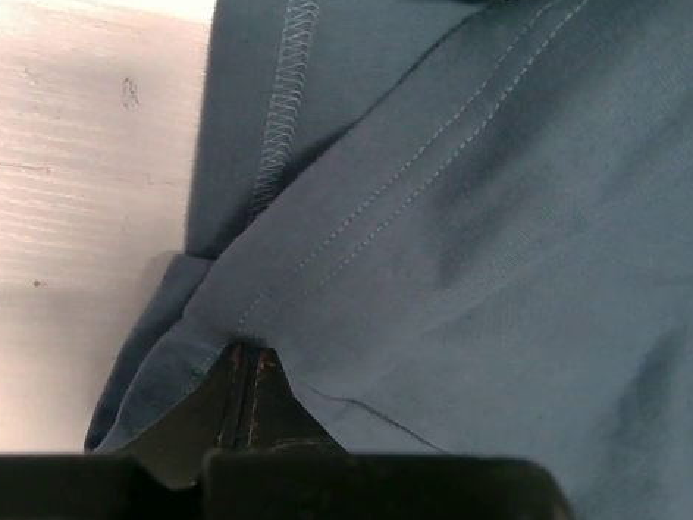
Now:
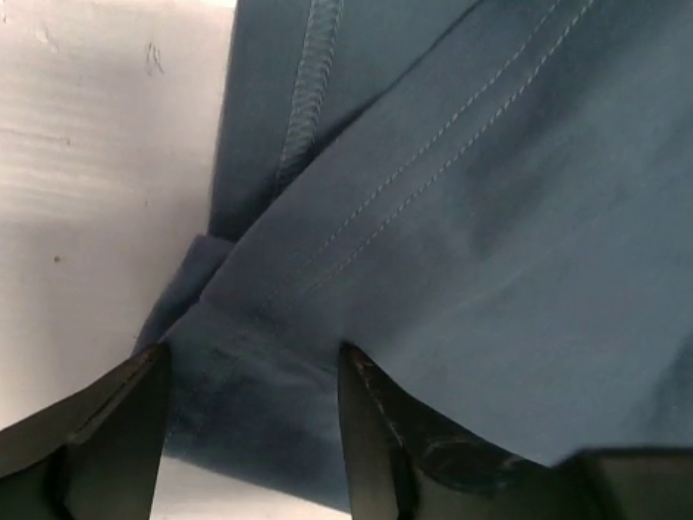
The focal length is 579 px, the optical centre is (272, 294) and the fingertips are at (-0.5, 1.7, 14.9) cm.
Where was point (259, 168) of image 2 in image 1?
[234, 194]
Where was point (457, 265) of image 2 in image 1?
[424, 290]
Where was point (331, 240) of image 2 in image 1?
[303, 263]
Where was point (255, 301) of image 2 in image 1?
[232, 321]
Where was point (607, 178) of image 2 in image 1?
[563, 209]
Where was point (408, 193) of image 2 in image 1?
[379, 221]
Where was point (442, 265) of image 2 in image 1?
[410, 289]
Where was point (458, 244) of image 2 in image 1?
[426, 270]
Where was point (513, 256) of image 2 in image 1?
[478, 278]
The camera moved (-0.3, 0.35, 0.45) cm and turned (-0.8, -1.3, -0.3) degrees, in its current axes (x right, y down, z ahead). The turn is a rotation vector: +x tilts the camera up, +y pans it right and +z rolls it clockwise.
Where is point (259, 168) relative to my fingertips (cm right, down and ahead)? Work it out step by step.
In image 1: (234, 194)
Lens distortion: small
Corrected for the turn = (234, 194) rotated by (0.8, 1.3, 0.3) degrees = (248, 186)
Disparity in y = 186 − 168 = 18 px
Pixels from centre = 186 − 294 = -108 px
Depth = (focal length × move down − pixels from centre × move ahead) / disparity = (579 × 0.35 − (-108) × 0.45) / 18 = (202.65 − (-48.6)) / 18 = 251.25 / 18 = 14.0 cm
Right of the camera = (x − centre x) × depth / focal length = (259 − 272) × 14.0 / 579 = -0.3 cm
Down from the camera = (y − centre y) × depth / focal length = (168 − 294) × 14.0 / 579 = -3.0 cm
Offset = (right, down, depth) − fingertips = (-0.3, -3.0, 14.0) − (-0.5, 1.7, 14.9) = (0.2, -4.7, -0.9) cm
Between the fingers? no
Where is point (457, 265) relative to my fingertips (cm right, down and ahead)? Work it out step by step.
In image 1: (424, 290)
Lens distortion: small
Corrected for the turn = (424, 290) rotated by (0.8, 1.3, 0.3) degrees = (438, 283)
Disparity in x = 438 − 457 = -19 px
Pixels from centre = 438 − 272 = 166 px
Depth = (focal length × move right − pixels from centre × move ahead) / disparity = (579 × (-0.3) − 166 × 0.45) / (-19) = (-173.7 − 74.7) / (-19) = -248.4 / (-19) = 13.1 cm
Right of the camera = (x − centre x) × depth / focal length = (457 − 272) × 13.1 / 579 = 4.2 cm
Down from the camera = (y − centre y) × depth / focal length = (265 − 294) × 13.1 / 579 = -0.7 cm
Offset = (right, down, depth) − fingertips = (4.2, -0.7, 13.1) − (-0.5, 1.7, 14.9) = (4.7, -2.4, -1.8) cm
Between the fingers? no
